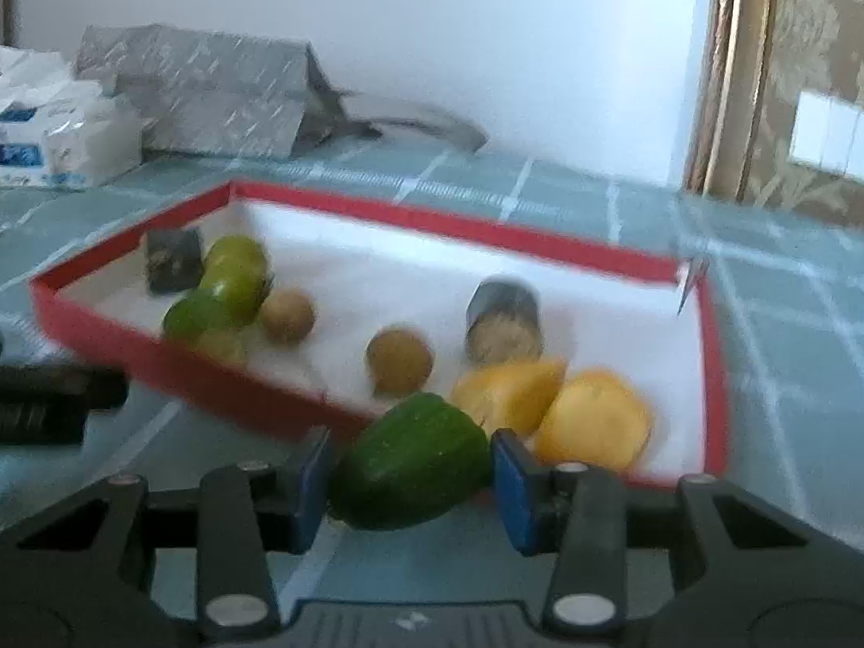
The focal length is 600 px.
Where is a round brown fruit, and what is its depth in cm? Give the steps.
Location: (399, 356)
Opposite edges: (368, 369), (431, 351)
Span in the image = √((431 - 368)² + (369 - 351)²) = 66 px
Real span ≈ 2.8 cm
Distance = focal length × real span / span in the image = 600 × 2.8 / 66 = 25.5 cm
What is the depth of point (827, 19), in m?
0.532
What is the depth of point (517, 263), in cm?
35.5
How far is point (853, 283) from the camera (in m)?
0.418
